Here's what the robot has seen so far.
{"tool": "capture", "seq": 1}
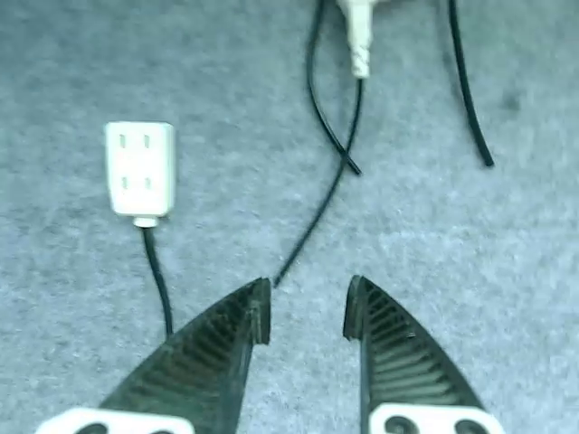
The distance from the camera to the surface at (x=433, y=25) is 21.6 centimetres.
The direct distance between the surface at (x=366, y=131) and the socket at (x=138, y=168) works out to 12.2 centimetres.
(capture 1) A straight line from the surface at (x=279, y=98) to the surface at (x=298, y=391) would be 17.7 centimetres long.
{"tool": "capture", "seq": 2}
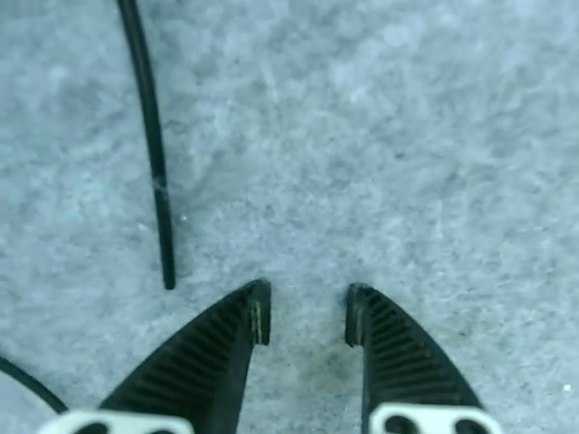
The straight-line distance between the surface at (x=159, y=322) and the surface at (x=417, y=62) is 10.4 centimetres.
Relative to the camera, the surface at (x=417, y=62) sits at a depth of 9.1 centimetres.
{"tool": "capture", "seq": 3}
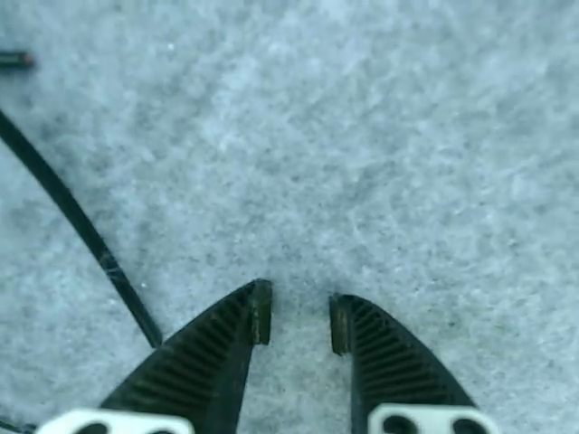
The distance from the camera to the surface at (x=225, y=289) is 14.8 centimetres.
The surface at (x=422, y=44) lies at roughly 10.7 centimetres from the camera.
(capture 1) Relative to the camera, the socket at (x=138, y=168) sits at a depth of 20.8 centimetres.
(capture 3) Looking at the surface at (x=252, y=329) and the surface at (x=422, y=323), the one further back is the surface at (x=422, y=323).
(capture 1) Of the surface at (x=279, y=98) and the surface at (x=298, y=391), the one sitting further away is the surface at (x=298, y=391).
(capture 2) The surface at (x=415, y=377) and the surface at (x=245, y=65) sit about 7.7 centimetres from each other.
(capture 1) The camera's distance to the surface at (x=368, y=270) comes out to 23.9 centimetres.
